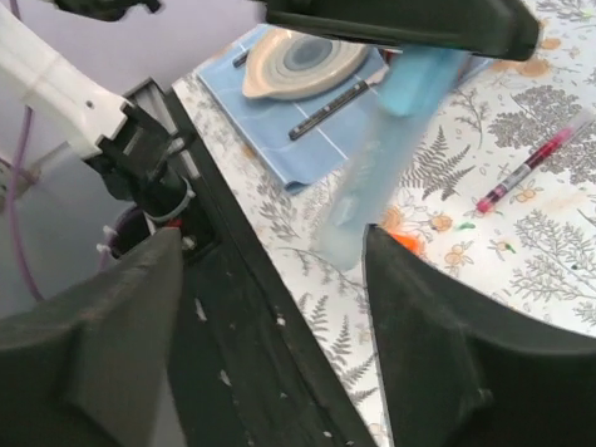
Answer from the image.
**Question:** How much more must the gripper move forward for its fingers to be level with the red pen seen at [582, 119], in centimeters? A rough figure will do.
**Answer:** 25 cm

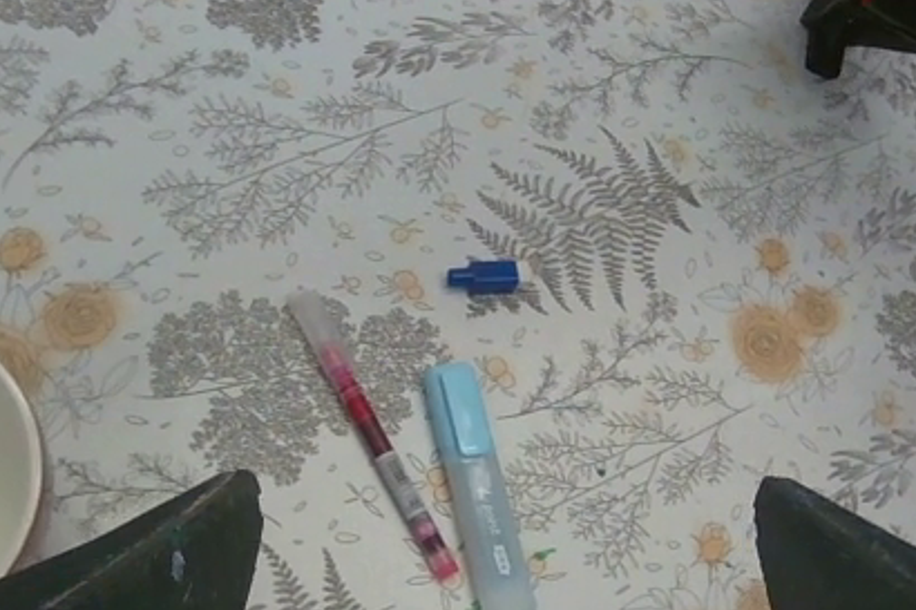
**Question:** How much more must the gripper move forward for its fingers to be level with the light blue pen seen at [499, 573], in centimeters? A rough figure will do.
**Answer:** 9 cm

